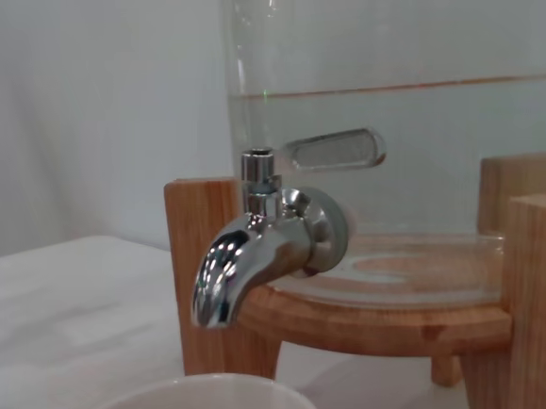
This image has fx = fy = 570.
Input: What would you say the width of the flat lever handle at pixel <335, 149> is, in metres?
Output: 0.010 m
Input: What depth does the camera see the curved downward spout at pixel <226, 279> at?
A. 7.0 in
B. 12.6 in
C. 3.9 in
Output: A. 7.0 in
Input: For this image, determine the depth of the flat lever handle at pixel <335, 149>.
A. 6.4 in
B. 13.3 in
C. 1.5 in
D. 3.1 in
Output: A. 6.4 in
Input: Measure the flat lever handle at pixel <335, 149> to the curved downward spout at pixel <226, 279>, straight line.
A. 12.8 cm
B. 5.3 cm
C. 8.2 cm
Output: B. 5.3 cm
